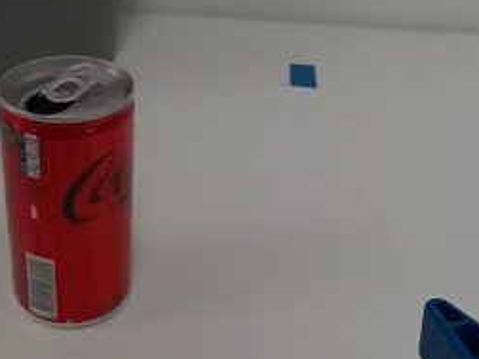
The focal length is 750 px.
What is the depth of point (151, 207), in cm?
39.7
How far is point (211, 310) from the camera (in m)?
0.33
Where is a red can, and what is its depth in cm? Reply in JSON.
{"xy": [67, 143], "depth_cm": 26.9}
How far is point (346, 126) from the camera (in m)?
0.48
